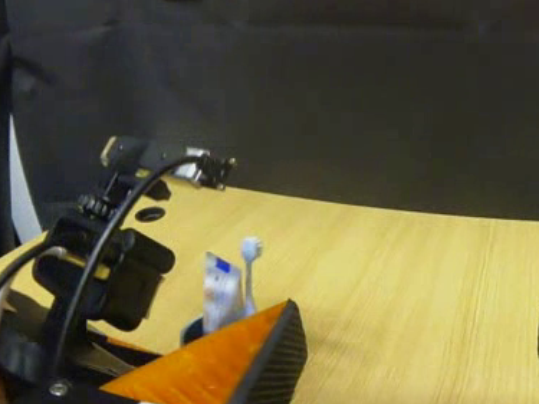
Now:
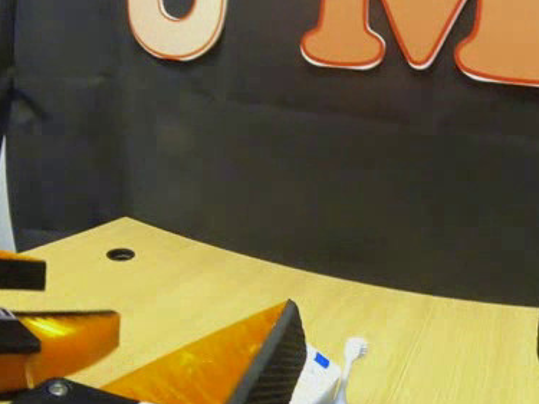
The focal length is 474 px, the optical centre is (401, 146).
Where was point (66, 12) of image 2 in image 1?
out of view
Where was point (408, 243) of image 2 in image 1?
[465, 163]
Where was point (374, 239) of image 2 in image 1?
[427, 161]
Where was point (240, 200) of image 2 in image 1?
[274, 135]
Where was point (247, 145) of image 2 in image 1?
[276, 73]
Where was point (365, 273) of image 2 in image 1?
[419, 200]
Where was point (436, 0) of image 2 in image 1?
out of view
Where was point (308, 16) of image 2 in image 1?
out of view
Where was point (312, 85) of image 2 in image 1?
out of view
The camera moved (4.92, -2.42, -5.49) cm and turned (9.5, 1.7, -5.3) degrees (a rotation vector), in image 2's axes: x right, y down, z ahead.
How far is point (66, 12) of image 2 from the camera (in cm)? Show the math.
Match in image 1: out of view, so can't triangulate
Depth by eye ≈ 73.3 cm
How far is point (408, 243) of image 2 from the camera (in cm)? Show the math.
Match in image 1: (465, 163)
Lens distortion: too large to triangulate
Depth by eye ≈ 67.3 cm
